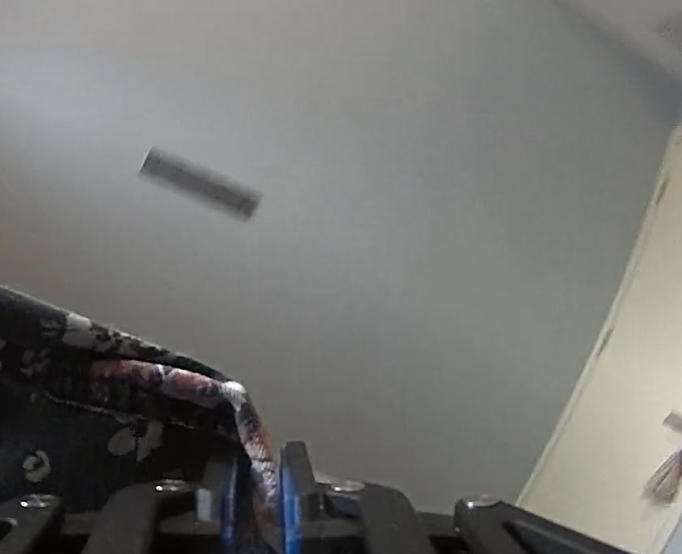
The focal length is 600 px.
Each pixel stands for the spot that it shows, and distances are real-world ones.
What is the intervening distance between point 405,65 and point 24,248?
60.76 inches

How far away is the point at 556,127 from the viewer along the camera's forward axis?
2340 millimetres

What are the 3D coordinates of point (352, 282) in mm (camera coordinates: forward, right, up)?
(2190, 40, -20)

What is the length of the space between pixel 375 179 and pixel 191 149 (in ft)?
2.18

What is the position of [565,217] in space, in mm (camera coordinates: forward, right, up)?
(2360, 915, 245)

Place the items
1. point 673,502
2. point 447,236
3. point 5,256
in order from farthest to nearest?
point 447,236 → point 5,256 → point 673,502

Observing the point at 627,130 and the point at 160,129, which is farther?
the point at 627,130

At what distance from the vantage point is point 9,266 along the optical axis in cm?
194.2

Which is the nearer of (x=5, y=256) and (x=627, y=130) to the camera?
(x=5, y=256)

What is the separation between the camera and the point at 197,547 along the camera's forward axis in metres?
0.08

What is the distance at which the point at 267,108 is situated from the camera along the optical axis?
2.11 metres

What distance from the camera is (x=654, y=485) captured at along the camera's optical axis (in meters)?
1.71

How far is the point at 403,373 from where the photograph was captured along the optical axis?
2235mm

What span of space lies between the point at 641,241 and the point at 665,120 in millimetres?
602

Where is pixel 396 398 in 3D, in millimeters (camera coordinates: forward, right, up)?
(2234, 208, -446)

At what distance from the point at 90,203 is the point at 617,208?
2088mm

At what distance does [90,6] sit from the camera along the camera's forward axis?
1955 mm

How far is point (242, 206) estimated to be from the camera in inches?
82.92

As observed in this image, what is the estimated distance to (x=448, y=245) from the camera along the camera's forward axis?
7.412 feet

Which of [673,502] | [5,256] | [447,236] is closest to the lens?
[673,502]

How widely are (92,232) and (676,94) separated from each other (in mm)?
2591

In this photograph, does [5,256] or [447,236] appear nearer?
[5,256]

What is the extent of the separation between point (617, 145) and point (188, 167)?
1.77m
